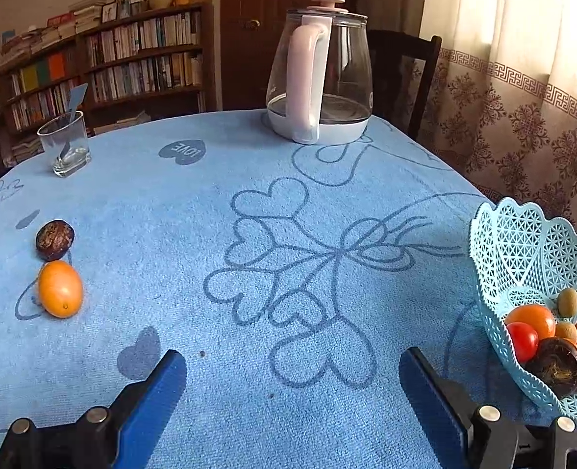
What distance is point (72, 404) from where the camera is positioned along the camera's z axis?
4.81 inches

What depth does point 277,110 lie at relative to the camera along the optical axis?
0.39m

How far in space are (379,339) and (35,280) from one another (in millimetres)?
277

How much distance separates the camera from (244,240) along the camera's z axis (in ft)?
0.77

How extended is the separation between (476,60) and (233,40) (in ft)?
4.57

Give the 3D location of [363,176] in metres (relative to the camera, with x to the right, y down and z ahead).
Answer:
(0.081, -0.064, 0.317)

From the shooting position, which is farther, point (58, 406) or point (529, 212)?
point (529, 212)

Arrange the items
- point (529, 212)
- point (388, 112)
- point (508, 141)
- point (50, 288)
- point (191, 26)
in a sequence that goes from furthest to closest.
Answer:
point (191, 26), point (388, 112), point (508, 141), point (529, 212), point (50, 288)

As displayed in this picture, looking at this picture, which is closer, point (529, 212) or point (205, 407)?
point (205, 407)

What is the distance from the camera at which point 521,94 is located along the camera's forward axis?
585mm

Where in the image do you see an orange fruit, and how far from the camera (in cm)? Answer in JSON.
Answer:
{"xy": [61, 289], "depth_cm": 15.8}

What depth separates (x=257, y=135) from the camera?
15.71 inches

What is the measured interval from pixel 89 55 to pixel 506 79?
2.06m

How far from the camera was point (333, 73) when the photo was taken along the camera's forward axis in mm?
349

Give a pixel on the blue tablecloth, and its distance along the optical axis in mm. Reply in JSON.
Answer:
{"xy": [247, 191], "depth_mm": 283}

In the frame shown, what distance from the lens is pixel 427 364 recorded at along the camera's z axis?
0.09m

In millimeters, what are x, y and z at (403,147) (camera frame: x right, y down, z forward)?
(162, -128, 398)

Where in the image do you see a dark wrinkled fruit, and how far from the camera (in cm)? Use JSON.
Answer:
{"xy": [54, 240], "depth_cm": 20.5}

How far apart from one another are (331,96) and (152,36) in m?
1.62

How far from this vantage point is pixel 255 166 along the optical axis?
1.066ft

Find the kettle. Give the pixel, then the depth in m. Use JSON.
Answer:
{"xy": [325, 78], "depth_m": 0.349}
